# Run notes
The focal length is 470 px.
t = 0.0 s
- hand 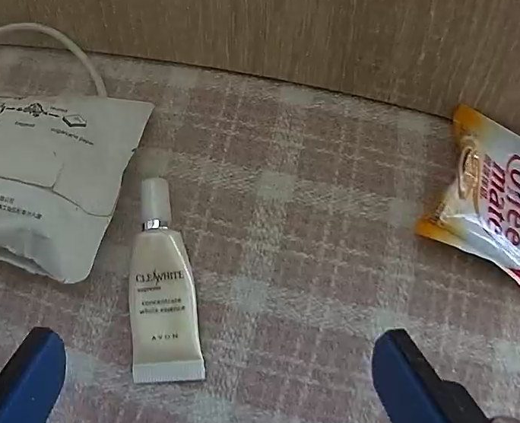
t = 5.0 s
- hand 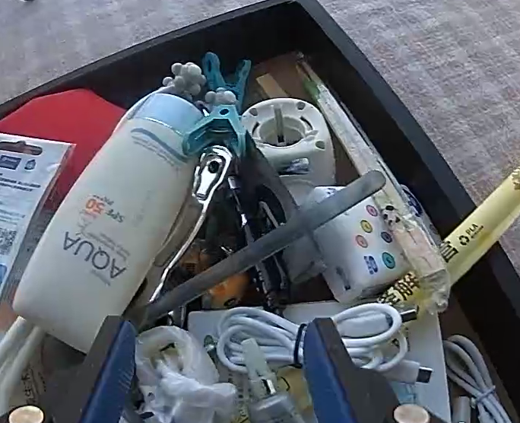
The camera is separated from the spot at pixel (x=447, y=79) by 321mm.
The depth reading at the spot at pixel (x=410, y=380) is 173mm.
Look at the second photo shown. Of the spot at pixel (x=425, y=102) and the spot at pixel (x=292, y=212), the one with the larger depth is the spot at pixel (x=425, y=102).
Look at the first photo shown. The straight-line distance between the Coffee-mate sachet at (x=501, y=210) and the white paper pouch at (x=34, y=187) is 174mm.
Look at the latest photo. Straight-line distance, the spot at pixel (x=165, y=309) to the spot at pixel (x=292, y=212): 69mm.
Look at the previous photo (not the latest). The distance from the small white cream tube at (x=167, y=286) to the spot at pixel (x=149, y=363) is 26mm.
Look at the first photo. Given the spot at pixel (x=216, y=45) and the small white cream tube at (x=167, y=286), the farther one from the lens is the spot at pixel (x=216, y=45).
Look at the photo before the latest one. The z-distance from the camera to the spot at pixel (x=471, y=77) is 157mm.
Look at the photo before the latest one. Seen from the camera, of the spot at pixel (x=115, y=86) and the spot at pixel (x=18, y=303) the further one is the spot at pixel (x=115, y=86).
